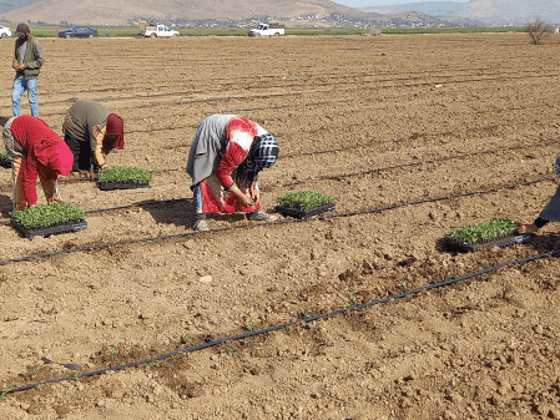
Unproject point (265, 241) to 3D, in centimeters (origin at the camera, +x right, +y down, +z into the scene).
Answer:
(-15, 32, 698)

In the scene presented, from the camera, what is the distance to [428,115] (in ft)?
44.9

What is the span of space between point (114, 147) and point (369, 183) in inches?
135

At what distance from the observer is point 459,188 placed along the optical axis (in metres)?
8.76

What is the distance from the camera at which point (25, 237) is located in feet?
23.0

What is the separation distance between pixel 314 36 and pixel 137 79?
29413 mm

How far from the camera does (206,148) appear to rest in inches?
264

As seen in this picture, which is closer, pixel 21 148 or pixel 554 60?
pixel 21 148

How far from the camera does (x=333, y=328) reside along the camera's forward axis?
207 inches

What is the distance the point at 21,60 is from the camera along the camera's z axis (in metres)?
10.7

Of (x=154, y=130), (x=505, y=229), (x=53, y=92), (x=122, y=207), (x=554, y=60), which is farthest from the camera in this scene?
(x=554, y=60)

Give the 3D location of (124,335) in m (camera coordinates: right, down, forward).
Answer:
(-1.19, 0.96, 5.17)

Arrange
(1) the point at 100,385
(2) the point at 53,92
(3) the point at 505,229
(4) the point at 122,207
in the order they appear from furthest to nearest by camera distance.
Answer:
1. (2) the point at 53,92
2. (4) the point at 122,207
3. (3) the point at 505,229
4. (1) the point at 100,385

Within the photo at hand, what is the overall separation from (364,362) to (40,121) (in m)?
4.31

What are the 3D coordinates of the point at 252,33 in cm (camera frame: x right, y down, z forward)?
(-207, -1338, 5090)

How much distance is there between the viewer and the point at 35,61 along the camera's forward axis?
1083 cm

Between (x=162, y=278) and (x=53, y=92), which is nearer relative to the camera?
(x=162, y=278)

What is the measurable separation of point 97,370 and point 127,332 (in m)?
0.61

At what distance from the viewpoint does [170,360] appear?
482 centimetres

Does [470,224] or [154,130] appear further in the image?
[154,130]

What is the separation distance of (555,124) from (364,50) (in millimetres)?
19177

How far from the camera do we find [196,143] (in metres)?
6.75

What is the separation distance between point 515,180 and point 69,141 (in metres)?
5.95
